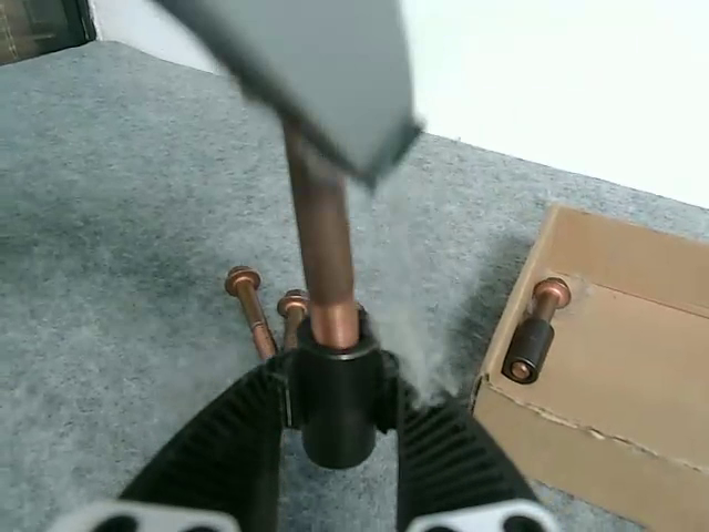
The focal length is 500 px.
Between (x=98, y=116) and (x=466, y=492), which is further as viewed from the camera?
(x=98, y=116)

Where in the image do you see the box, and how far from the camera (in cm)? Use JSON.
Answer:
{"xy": [575, 431], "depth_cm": 18.2}

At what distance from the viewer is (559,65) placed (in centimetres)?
41.1

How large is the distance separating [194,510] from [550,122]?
439 millimetres

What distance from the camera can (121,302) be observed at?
0.929 ft

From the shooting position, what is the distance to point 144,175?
39.3 cm

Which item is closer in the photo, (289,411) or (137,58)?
(289,411)

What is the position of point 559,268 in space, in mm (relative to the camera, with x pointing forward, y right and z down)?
(321, 123, 1)

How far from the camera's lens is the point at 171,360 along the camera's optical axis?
0.838 feet

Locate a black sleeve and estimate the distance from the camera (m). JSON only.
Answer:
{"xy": [332, 409], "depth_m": 0.108}

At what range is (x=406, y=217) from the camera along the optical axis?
379 mm

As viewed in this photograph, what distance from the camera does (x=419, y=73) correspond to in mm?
471

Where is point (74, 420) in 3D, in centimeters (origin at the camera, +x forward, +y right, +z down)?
(22.5, -13.2, 6.9)

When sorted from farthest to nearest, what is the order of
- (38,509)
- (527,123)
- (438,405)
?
(527,123)
(38,509)
(438,405)

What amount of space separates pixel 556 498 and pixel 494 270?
0.157m

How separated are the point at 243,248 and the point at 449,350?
5.95 inches

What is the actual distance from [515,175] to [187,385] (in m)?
0.330

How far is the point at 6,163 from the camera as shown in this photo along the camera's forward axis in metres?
0.385

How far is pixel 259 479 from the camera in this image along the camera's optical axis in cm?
8.3
